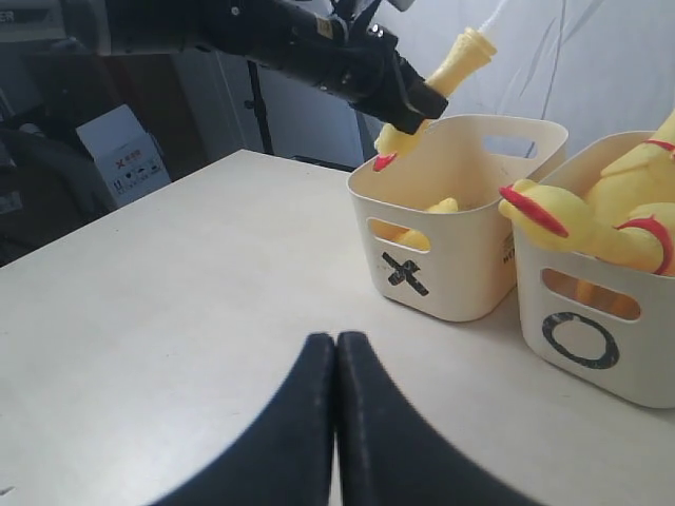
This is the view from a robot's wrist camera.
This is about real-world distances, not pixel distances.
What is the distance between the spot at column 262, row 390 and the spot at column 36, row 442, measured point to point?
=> ~23.1 cm
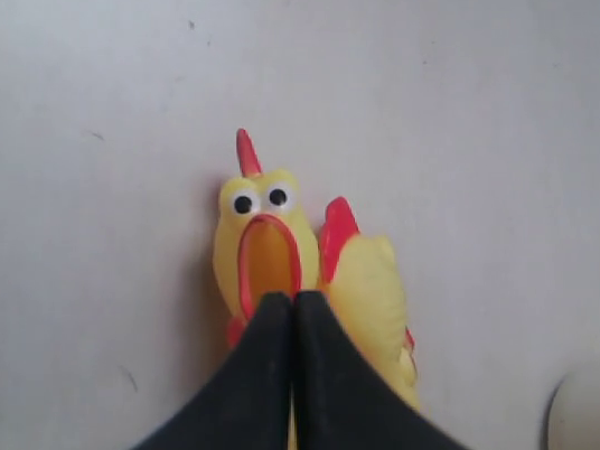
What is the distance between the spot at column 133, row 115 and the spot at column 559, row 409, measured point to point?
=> ~24.9 cm
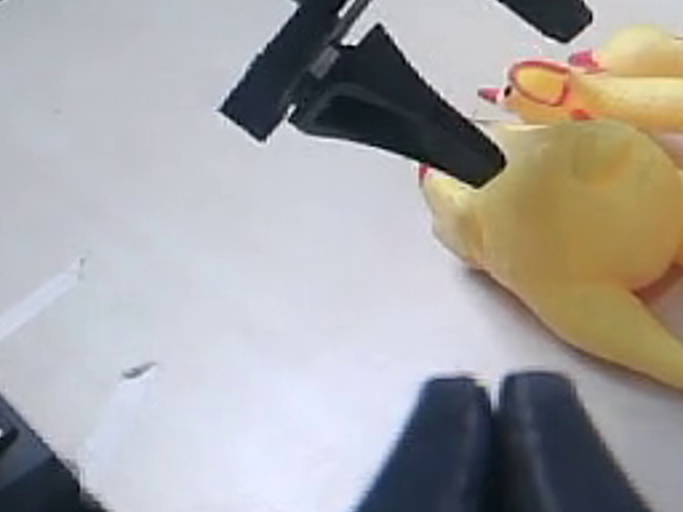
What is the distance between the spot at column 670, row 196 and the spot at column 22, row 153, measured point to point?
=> ~45.7 cm
